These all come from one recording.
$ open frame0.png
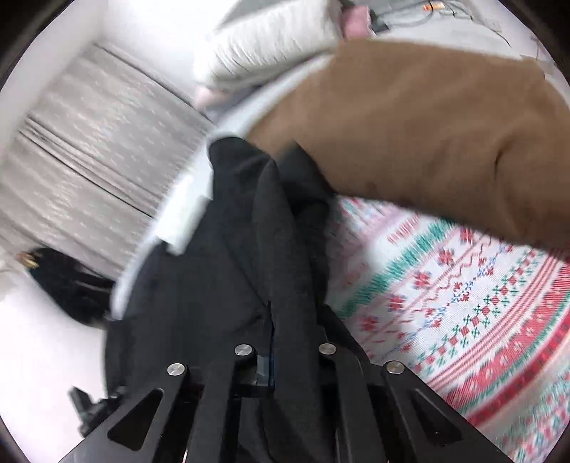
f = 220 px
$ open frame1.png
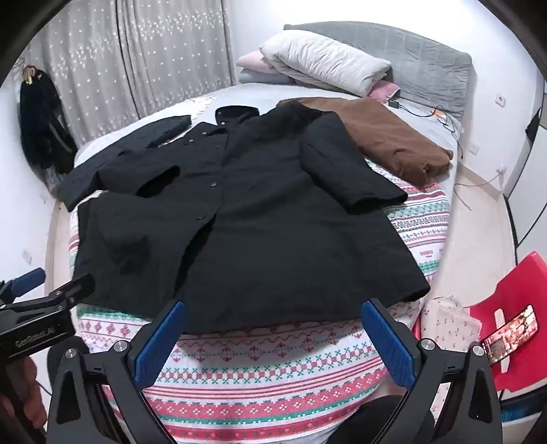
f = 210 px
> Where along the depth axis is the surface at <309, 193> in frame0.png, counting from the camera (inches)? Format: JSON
{"answer_in": 9.4}
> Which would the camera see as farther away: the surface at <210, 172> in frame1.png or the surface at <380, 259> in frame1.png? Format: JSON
{"answer": "surface at <210, 172> in frame1.png"}
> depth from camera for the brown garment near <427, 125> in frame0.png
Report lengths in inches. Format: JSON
{"answer_in": 6.0}
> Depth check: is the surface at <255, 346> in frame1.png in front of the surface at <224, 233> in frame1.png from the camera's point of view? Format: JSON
{"answer": true}
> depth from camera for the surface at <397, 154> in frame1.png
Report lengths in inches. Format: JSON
{"answer_in": 18.0}
